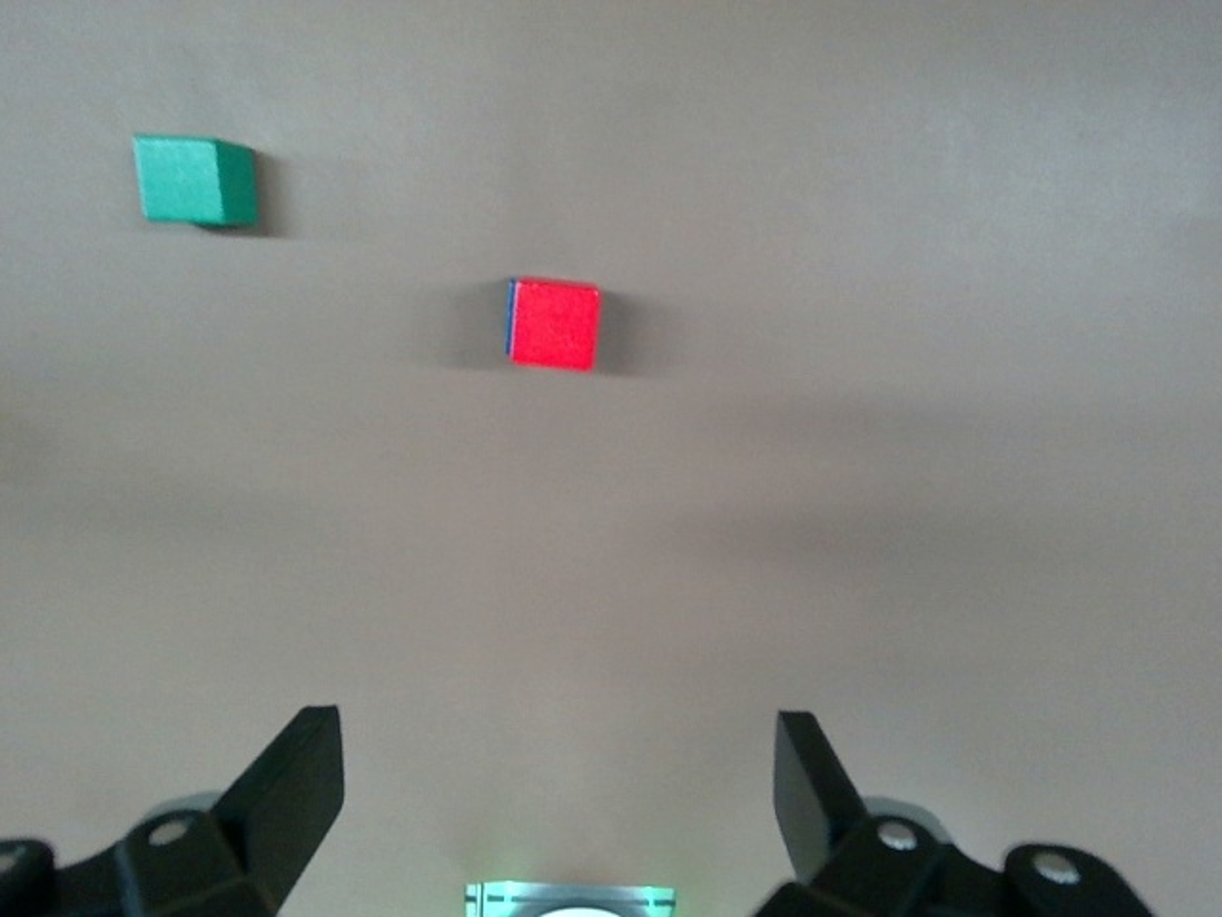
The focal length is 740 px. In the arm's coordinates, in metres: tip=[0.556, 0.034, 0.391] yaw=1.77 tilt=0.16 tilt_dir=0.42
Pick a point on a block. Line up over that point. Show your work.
Block: at (197, 180)
Going straight down, the gripper lands at: (576, 398)
Gap right in the picture ≈ -0.228 m
Gap up in the picture ≈ 0.149 m
Picture right, in the arm's axes = (cos(yaw), sin(yaw)) = (cos(1.77), sin(1.77)) = (-0.198, 0.980)
Picture up, in the arm's axes = (-sin(yaw), cos(yaw)) = (-0.980, -0.198)
Move = gap right × picture right + gap up × picture up = -0.228 × (-0.198, 0.980) + 0.149 × (-0.980, -0.198) = (-0.101, -0.253) m
New position = tip + move = (0.556, 0.034) + (-0.101, -0.253) = (0.455, -0.219) m
Length of the move = √((-0.101)² + (-0.253)²) = 0.272 m
Already lined up (within 0.02 m)? 0.272 ≥ 0.02, so no
